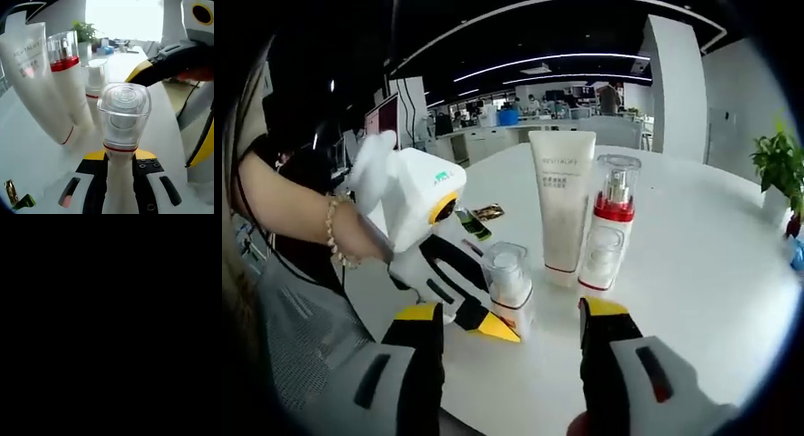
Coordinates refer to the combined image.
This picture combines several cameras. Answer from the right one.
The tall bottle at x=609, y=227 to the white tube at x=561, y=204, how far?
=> about 5.5 cm
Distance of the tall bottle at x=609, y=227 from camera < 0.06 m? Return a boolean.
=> false
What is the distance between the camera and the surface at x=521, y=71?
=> about 400.2 cm
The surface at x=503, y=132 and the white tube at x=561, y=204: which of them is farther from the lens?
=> the surface at x=503, y=132
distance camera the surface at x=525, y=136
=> about 277.9 cm
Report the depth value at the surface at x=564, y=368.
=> about 13.8 cm
